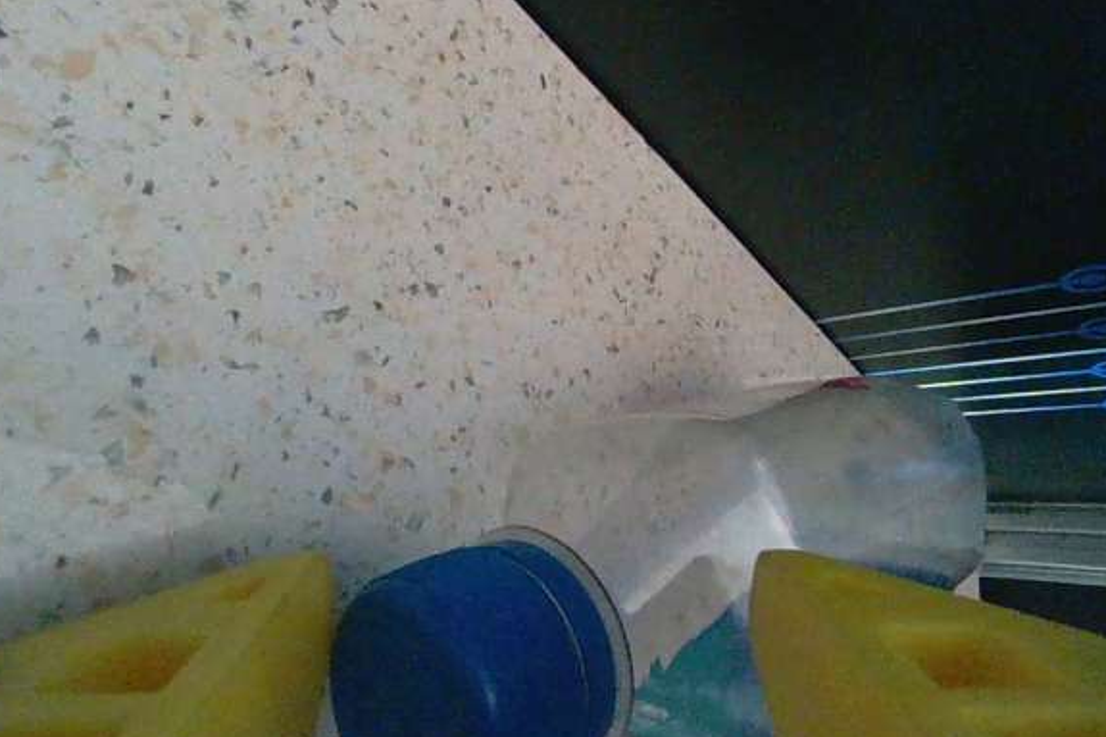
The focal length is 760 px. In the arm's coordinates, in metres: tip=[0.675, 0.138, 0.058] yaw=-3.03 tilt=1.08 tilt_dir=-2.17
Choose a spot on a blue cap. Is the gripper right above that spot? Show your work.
Blue cap: at (481, 655)
Where the gripper would land: (541, 587)
Gap right in the image ≈ -0.014 m
Gap up in the image ≈ -0.006 m
Image right, in the arm's axes = (cos(yaw), sin(yaw)) = (cos(-3.03), sin(-3.03)) = (-0.994, -0.111)
Image up, in the arm's axes = (-sin(yaw), cos(yaw)) = (0.111, -0.994)
Move = gap right × image right + gap up × image up = -0.014 × (-0.994, -0.111) + (-0.006) × (0.111, -0.994) = (0.013, 0.008) m
Target = tip + move = (0.675, 0.138) + (0.013, 0.008) = (0.688, 0.146) m
Distance to move = √(0.013² + 0.008²) = 0.015 m
Lined up (within 0.02 m)? 0.015 < 0.02, so yes
